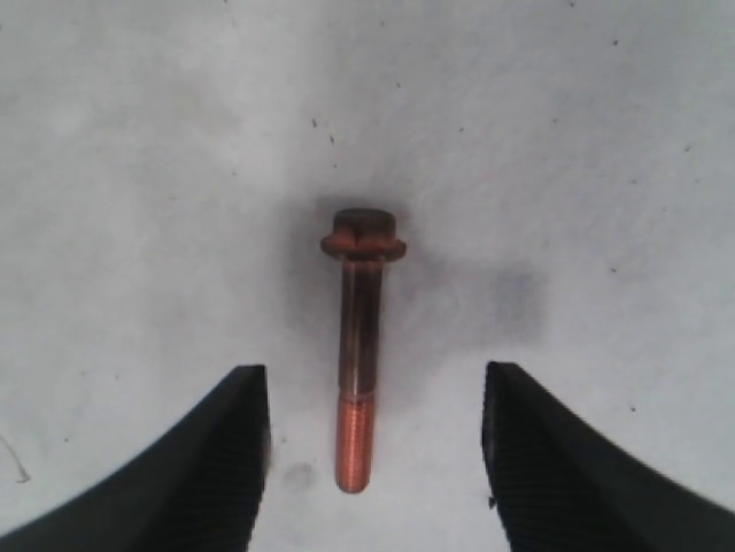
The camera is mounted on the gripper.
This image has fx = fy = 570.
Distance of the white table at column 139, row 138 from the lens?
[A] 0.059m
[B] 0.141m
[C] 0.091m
B
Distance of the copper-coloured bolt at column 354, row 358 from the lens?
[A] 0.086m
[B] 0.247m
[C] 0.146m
C
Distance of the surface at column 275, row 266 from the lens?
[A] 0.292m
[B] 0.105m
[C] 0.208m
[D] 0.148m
D
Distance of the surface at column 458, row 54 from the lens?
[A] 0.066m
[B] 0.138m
B
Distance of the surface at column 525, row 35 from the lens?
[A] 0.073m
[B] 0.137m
B
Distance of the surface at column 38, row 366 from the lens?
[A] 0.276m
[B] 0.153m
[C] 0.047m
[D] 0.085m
B
